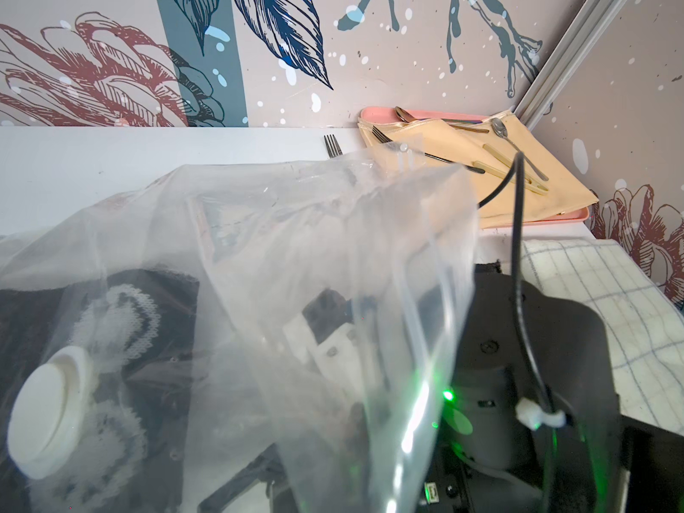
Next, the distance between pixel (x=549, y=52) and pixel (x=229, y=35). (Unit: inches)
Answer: Looks like 23.4in.
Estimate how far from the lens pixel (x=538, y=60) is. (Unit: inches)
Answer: Somewhere near 21.4in.
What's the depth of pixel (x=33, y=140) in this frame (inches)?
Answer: It's about 15.0in away.
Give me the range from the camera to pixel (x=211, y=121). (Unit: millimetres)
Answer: I'd estimate 474mm.
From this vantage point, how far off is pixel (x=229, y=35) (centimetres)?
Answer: The camera is 39.9cm from pixel (x=229, y=35).
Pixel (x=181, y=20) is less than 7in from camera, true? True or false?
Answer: False
